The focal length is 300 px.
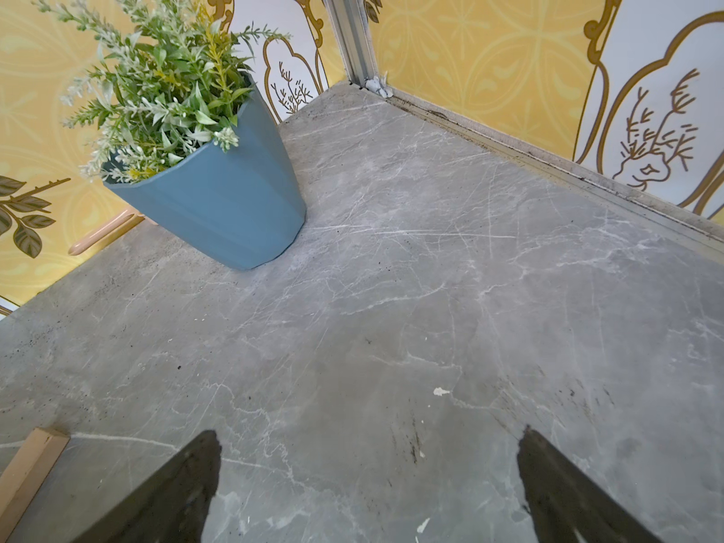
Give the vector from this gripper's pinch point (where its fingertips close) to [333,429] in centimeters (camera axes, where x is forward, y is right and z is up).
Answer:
(11.4, -2.0, -5.0)

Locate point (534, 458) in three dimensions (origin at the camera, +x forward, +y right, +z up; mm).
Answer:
(85, 48, -49)

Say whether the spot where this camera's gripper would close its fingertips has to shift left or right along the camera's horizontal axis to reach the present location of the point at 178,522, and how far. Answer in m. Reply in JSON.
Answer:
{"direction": "left", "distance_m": 0.049}

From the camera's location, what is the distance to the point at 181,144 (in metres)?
0.220

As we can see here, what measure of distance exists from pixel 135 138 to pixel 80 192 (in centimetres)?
31.3

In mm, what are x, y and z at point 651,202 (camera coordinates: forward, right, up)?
(278, 264, 59)

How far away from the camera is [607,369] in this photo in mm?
182

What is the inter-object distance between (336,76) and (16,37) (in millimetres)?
382

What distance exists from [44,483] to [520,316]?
40.3cm

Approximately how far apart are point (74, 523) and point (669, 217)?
1.763ft

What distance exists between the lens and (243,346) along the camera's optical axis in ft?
0.885

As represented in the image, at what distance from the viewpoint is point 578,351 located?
0.191m

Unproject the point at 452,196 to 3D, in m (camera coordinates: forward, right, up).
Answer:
(0.293, 0.087, 0.067)

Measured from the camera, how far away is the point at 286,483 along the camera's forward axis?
0.199 metres

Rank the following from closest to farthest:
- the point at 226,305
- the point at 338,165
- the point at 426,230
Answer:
1. the point at 426,230
2. the point at 226,305
3. the point at 338,165

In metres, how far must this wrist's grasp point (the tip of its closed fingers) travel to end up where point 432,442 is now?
0.112

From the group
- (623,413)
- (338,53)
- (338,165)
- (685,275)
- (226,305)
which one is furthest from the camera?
(338,53)

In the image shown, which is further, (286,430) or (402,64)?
(402,64)

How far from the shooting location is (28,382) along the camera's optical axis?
0.330 metres

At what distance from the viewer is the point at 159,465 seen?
0.762ft

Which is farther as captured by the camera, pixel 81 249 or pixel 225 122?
pixel 81 249

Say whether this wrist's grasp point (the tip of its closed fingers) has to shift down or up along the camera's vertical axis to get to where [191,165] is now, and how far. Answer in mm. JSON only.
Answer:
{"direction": "up", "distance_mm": 119}

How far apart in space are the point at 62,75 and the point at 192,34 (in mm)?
290

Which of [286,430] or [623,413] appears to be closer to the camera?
[623,413]

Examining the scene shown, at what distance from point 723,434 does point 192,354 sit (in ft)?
1.192

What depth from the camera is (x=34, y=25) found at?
321mm

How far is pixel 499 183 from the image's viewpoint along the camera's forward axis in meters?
0.286
